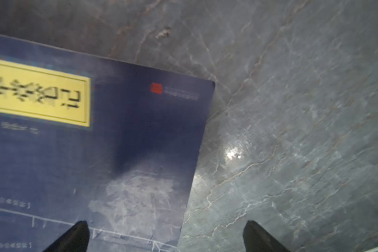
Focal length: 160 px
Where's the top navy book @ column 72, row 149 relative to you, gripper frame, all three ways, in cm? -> 6.3 cm left, then 3.1 cm up, then 3.5 cm forward.
